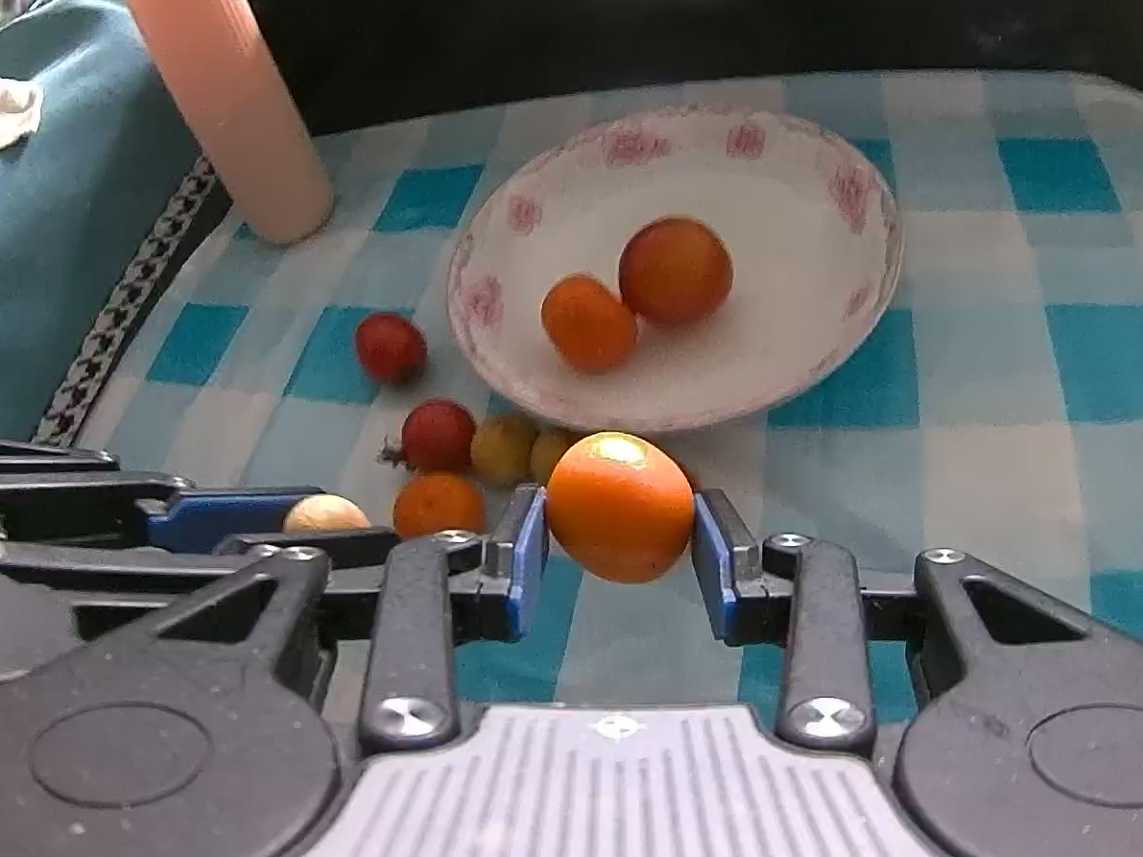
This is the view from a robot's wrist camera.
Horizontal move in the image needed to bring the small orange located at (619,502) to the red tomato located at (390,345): left.
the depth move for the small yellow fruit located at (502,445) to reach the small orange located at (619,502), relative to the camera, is closer
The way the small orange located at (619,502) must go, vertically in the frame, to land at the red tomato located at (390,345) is up.
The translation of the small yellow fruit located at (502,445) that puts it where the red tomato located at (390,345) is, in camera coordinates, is 5 centimetres left, 4 centimetres up and 4 centimetres forward.
